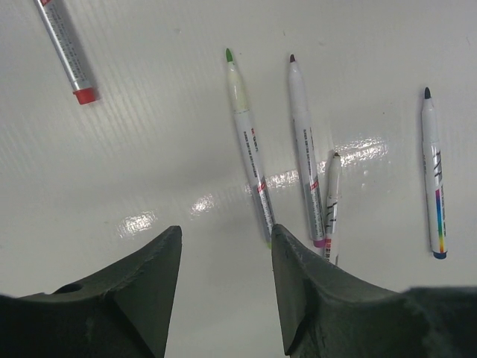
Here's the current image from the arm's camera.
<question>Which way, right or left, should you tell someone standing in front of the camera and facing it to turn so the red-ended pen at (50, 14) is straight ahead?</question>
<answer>right</answer>
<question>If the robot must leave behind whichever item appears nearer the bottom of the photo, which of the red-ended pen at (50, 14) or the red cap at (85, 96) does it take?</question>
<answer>the red-ended pen</answer>
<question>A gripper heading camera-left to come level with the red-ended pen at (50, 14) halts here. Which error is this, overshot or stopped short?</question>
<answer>stopped short</answer>
